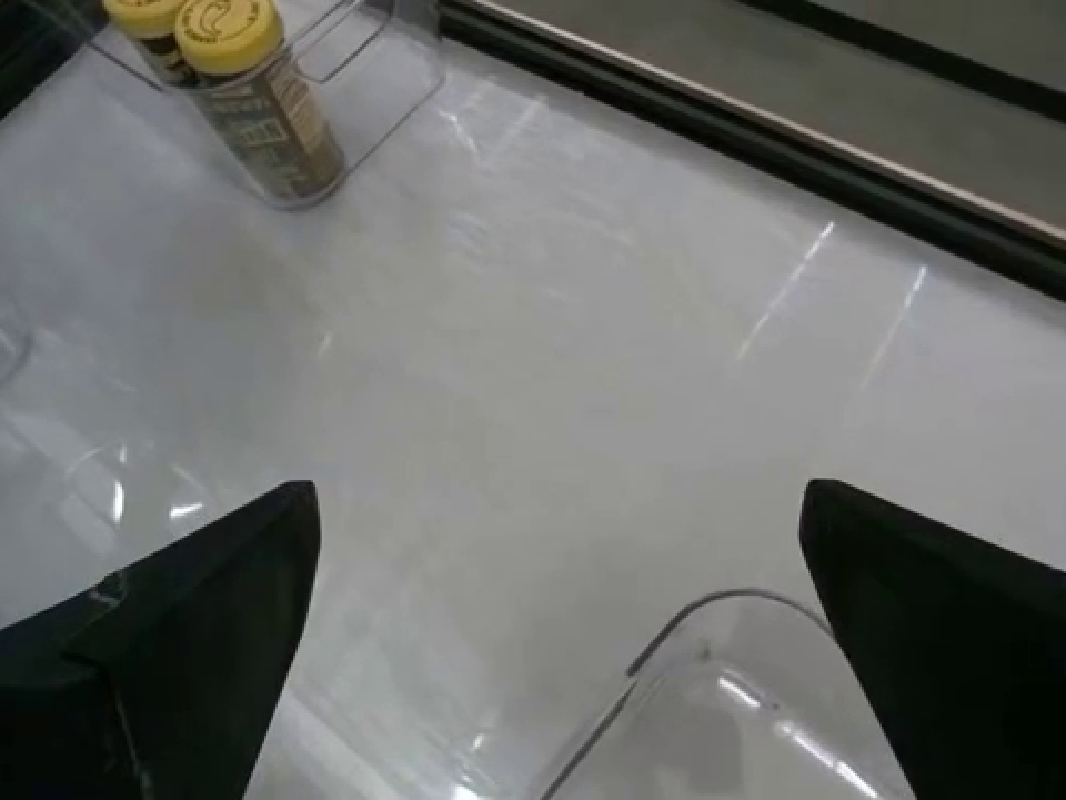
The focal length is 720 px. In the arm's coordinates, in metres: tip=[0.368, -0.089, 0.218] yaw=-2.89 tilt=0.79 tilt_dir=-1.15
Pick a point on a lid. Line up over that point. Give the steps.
Lid: pixel (234, 52)
Going straight down, the gripper lands at: (620, 651)
Error right in the picture ~ -0.159 m
Error up in the picture ~ 0.255 m
Picture right, in the arm's axes = (cos(yaw), sin(yaw)) = (cos(-2.89), sin(-2.89)) = (-0.969, -0.249)
Picture up, in the arm's axes = (-sin(yaw), cos(yaw)) = (0.249, -0.969)
Move = error right * picture right + error up * picture up = -0.159 * (-0.969, -0.249) + 0.255 * (0.249, -0.969) = (0.218, -0.208) m
Goal = tip + move = (0.368, -0.089) + (0.218, -0.208) = (0.586, -0.297) m
Length of the move = sqrt(0.218**2 + (-0.208)**2) = 0.301 m
Lined up to begin with (within 0.02 m)? 0.301 >= 0.02, so no
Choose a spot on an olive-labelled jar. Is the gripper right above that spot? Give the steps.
Olive-labelled jar: pixel (258, 107)
Going straight down, the gripper lands at: (620, 651)
Error right in the picture ~ -0.163 m
Error up in the picture ~ 0.256 m
Picture right, in the arm's axes = (cos(yaw), sin(yaw)) = (cos(-2.89), sin(-2.89)) = (-0.969, -0.249)
Picture up, in the arm's axes = (-sin(yaw), cos(yaw)) = (0.249, -0.969)
Move = error right * picture right + error up * picture up = -0.163 * (-0.969, -0.249) + 0.256 * (0.249, -0.969) = (0.222, -0.207) m
Goal = tip + move = (0.368, -0.089) + (0.222, -0.207) = (0.590, -0.296) m
Length of the move = sqrt(0.222**2 + (-0.207)**2) = 0.304 m
Lined up (within 0.02 m)? 0.304 >= 0.02, so no
